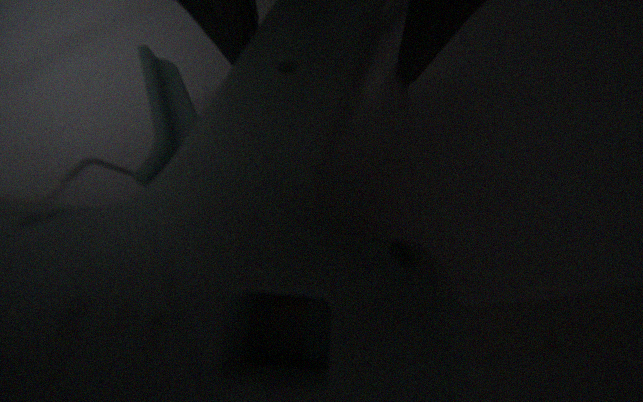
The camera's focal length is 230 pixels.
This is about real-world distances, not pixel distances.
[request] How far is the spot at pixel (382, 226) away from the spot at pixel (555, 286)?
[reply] 0.055 m
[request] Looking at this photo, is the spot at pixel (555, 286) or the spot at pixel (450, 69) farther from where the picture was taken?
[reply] the spot at pixel (450, 69)
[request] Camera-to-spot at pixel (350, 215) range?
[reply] 0.080 m
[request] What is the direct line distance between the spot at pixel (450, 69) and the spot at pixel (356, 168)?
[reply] 0.057 m
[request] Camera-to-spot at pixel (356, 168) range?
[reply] 0.084 m
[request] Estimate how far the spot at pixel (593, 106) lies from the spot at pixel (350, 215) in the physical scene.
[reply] 0.102 m
